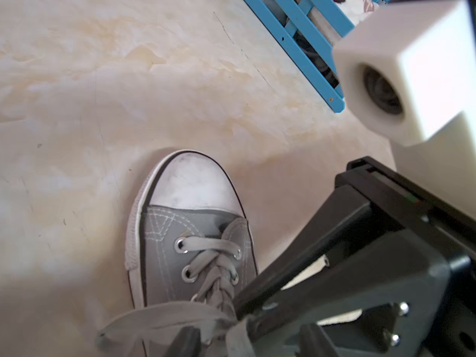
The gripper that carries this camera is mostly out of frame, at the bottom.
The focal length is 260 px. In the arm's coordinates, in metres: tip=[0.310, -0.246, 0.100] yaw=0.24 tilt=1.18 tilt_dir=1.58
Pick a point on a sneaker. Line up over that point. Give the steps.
Sneaker: pixel (188, 236)
Where the gripper would land: (223, 349)
Error right in the picture ≈ -0.015 m
Error up in the picture ≈ 0.058 m
Picture right, in the arm's axes = (cos(yaw), sin(yaw)) = (cos(0.24), sin(0.24)) = (0.971, 0.238)
Picture up, in the arm's axes = (-sin(yaw), cos(yaw)) = (-0.238, 0.971)
Move = error right * picture right + error up * picture up = -0.015 * (0.971, 0.238) + 0.058 * (-0.238, 0.971) = (-0.028, 0.053) m
Goal = tip + move = (0.310, -0.246) + (-0.028, 0.053) = (0.282, -0.193) m
Distance to move = sqrt((-0.028)^2 + 0.053^2) = 0.060 m
Already lined up (within 0.02 m)? 0.060 >= 0.02, so no
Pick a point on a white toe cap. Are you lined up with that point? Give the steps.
White toe cap: pixel (194, 185)
Where the gripper would land: (223, 349)
Error right in the picture ≈ -0.017 m
Error up in the picture ≈ 0.094 m
Picture right, in the arm's axes = (cos(yaw), sin(yaw)) = (cos(0.24), sin(0.24)) = (0.971, 0.238)
Picture up, in the arm's axes = (-sin(yaw), cos(yaw)) = (-0.238, 0.971)
Move = error right * picture right + error up * picture up = -0.017 * (0.971, 0.238) + 0.094 * (-0.238, 0.971) = (-0.039, 0.087) m
Goal = tip + move = (0.310, -0.246) + (-0.039, 0.087) = (0.271, -0.159) m
Distance to move = sqrt((-0.039)^2 + 0.087^2) = 0.095 m
Lined up (within 0.02 m)? 0.095 >= 0.02, so no
